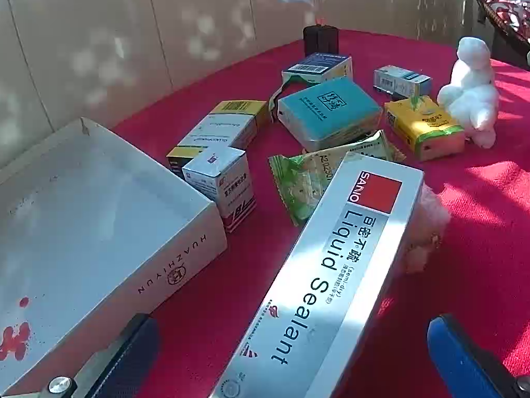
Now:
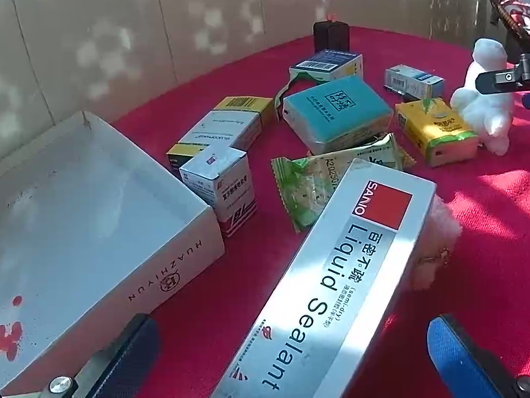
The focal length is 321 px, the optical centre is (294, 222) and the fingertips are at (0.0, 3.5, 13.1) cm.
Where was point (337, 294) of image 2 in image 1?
[336, 273]
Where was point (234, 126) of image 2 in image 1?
[231, 128]
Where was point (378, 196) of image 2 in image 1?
[370, 184]
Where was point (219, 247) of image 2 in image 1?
[222, 242]
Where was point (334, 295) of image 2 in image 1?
[334, 274]
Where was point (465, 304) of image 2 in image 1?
[457, 288]
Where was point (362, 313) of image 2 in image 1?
[360, 290]
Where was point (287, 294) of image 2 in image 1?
[290, 276]
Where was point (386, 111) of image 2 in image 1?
[376, 109]
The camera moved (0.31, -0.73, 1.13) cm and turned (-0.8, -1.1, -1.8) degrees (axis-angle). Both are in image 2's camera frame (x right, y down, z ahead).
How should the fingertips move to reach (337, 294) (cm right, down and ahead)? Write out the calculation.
In image 1: (336, 273)
Lens distortion: small
Without the rotation = (336, 273) rotated by (0.8, 1.1, 1.8) degrees = (341, 270)
Disparity in y = 270 - 294 = -24 px
Pixels from centre = 270 - 222 = 48 px
Depth = (focal length * move down - pixels from centre * move ahead) / disparity = (321 * (-0.73) - 48 * 1.13) / (-24) = (-234.33 - 54.24) / (-24) = -288.57 / (-24) = 12.0 cm
Right of the camera = (x - centre x) * depth / focal length = (337 - 294) * 12.0 / 321 = 1.6 cm
Down from the camera = (y - centre y) * depth / focal length = (294 - 222) * 12.0 / 321 = 2.7 cm
From the fingertips = (right, down, depth) - fingertips = (1.6, 2.7, 12.0) - (0.0, 3.5, 13.1) = (1.6, -0.8, -1.1) cm
Would the fingertips close on that exact spot? yes
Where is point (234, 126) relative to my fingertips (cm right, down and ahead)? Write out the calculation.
In image 1: (231, 128)
Lens distortion: small
Without the rotation = (231, 128) rotated by (0.8, 1.1, 1.8) degrees = (240, 122)
Disparity in x = 240 - 234 = 6 px, too small to triangulate
Estimated depth: about 27.9 cm
Right of the camera: about -5.4 cm
Down from the camera: about -8.7 cm
From the fingertips = (right, down, depth) - fingertips = (-5.4, -8.7, 27.9) - (0.0, 3.5, 13.1) = (-5.4, -12.2, 14.8) cm
Would the fingertips close on that exact spot? no
